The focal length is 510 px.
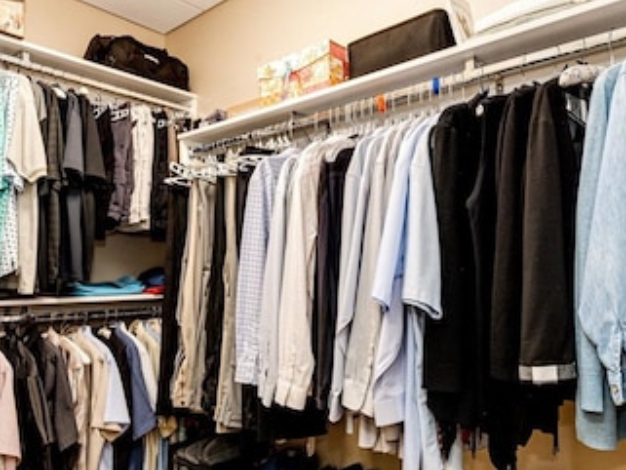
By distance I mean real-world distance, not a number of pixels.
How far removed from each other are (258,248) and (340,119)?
62 centimetres

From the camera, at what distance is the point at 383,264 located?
128cm

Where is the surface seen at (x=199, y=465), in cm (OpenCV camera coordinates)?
(-50, 103, 217)

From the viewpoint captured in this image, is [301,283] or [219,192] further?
[219,192]

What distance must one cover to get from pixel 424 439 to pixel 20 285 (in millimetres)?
1684

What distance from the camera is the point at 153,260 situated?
9.67 ft

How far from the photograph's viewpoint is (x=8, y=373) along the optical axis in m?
1.92

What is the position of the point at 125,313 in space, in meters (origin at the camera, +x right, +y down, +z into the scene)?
(-0.96, 0.41, 2.58)

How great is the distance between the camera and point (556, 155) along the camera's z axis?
115 cm

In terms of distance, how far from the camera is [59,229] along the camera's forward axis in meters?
2.16

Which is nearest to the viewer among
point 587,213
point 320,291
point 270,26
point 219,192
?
point 587,213

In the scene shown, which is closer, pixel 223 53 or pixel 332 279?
pixel 332 279

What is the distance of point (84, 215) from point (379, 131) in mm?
1399

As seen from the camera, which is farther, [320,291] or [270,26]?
[270,26]

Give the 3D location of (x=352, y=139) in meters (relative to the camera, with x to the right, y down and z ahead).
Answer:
(0.12, -0.30, 1.68)

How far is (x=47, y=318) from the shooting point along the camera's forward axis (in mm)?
2349

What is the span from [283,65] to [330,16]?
17.2 inches

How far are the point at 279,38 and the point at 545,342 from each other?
202cm

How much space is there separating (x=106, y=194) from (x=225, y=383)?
109 centimetres

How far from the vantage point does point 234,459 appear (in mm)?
2186

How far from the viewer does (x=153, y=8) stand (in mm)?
2958

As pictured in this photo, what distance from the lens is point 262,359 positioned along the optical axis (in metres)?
1.61

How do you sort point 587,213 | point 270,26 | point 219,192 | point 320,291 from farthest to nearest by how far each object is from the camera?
point 270,26 > point 219,192 > point 320,291 > point 587,213
